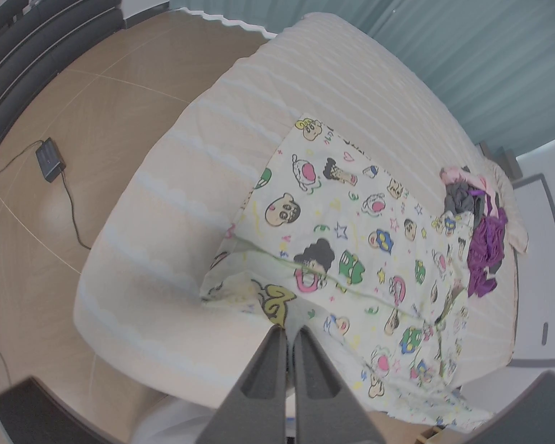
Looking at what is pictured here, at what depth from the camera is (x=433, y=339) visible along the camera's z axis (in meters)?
0.248

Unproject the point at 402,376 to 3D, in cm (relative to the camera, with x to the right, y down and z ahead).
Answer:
(21.0, 26.4, 21.6)

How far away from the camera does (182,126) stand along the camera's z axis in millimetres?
236

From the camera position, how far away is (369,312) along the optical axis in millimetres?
224

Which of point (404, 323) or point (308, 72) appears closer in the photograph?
point (404, 323)

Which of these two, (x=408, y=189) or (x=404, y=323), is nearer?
(x=404, y=323)

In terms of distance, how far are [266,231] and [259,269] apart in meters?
0.043

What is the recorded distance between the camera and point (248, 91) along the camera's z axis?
288mm

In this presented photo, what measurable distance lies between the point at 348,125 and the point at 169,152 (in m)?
0.322

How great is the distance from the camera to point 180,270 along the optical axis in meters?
0.183

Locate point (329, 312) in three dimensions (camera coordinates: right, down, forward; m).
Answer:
(0.063, 0.109, 0.207)

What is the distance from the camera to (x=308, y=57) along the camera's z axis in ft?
1.271

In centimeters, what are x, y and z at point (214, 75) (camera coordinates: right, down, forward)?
(-34.5, -77.7, 82.3)

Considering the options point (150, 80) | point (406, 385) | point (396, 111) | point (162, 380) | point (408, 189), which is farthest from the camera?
point (150, 80)

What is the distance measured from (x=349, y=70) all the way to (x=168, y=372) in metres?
0.736

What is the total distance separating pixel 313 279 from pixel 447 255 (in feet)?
1.192

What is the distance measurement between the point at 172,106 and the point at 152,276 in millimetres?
852

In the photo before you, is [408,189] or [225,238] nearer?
[225,238]

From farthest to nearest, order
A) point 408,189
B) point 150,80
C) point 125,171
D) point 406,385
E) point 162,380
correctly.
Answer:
point 150,80
point 125,171
point 408,189
point 406,385
point 162,380

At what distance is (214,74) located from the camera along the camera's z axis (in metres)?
0.826

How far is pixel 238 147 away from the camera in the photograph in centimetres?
24.9

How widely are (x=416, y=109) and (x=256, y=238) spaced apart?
2.514 ft

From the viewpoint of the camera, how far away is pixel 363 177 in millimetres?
304
